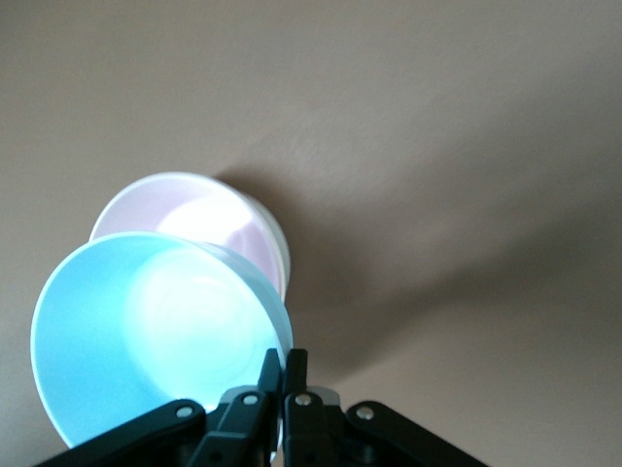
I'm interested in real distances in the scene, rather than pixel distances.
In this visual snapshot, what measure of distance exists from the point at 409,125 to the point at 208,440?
0.192 m

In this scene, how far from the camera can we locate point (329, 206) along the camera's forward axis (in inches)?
9.53

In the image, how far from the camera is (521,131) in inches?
8.18

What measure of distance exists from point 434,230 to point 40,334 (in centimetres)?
20.6

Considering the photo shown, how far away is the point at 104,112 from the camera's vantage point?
0.272 m

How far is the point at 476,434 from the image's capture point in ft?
0.791

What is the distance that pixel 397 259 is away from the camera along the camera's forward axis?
0.236m

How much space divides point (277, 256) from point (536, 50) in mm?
185

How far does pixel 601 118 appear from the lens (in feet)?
0.647

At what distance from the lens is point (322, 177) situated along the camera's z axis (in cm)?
24.0

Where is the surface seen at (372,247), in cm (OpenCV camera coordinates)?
(3.8, 0.8, 23.9)

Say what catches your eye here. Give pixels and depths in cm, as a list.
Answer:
- pink bowl [194, 214]: 25.2 cm
- blue bowl [147, 331]: 19.0 cm

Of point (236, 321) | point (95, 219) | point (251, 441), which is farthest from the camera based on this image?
point (95, 219)

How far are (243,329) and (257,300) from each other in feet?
0.166

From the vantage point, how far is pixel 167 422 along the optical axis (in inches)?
4.13

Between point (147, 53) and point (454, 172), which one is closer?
point (454, 172)

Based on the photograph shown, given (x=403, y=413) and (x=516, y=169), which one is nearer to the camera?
(x=516, y=169)

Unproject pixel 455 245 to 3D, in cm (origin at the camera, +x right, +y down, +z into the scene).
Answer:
(8.5, 0.6, 22.6)
